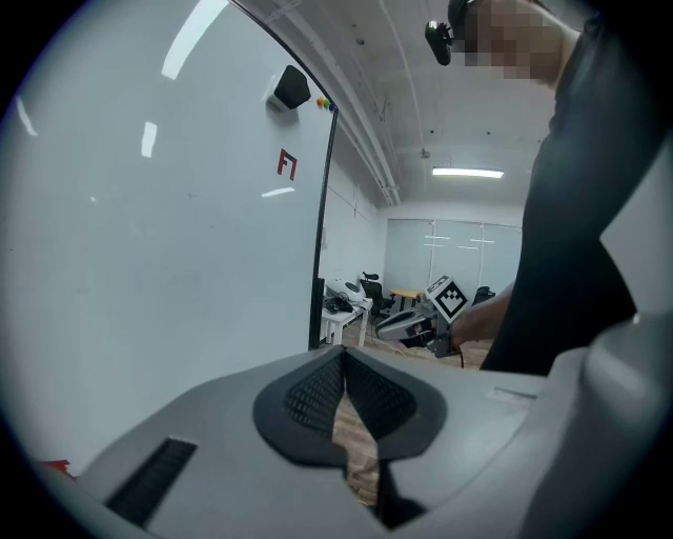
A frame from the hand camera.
[request] Tell me whether pixel (384,186) is closer to the camera than pixel (338,220). Write 1 for yes and 0 for no.
[reply] 0
[request] I'd like the distance from the camera to pixel (330,258).
[reply] 7 ft
[request] Pixel (360,180): more than 7 ft from the lens or not? Write 1 for yes and 0 for no.
[reply] 1
